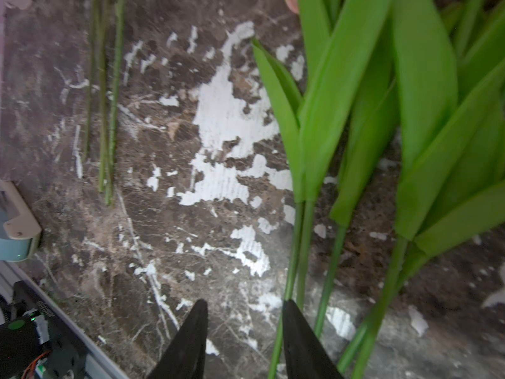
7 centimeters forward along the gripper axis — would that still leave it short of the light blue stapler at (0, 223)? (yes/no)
Yes
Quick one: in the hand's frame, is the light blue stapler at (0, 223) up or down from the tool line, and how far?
It's 80 millimeters down in the gripper's frame.
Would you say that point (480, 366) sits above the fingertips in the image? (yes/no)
No.
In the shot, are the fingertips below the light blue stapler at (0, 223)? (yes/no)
Yes.
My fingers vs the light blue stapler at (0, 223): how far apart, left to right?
Estimate: 337 millimeters to the left.
